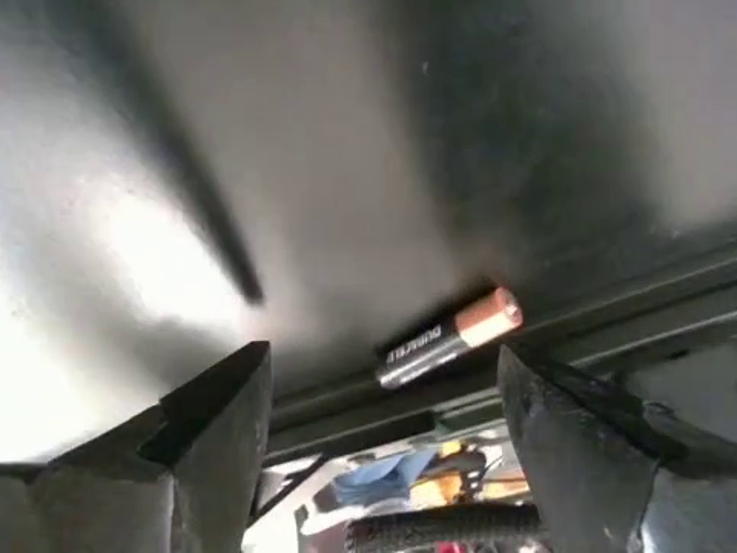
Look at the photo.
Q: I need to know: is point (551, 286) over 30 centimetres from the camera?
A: Nope.
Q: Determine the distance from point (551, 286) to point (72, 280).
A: 11.5 centimetres.
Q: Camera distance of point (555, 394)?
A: 8.4 centimetres.
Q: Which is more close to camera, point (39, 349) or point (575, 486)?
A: Point (575, 486).
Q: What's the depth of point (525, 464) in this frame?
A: 9.6 centimetres.
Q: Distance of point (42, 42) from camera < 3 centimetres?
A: Nope.
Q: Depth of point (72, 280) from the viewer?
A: 8.9 centimetres.
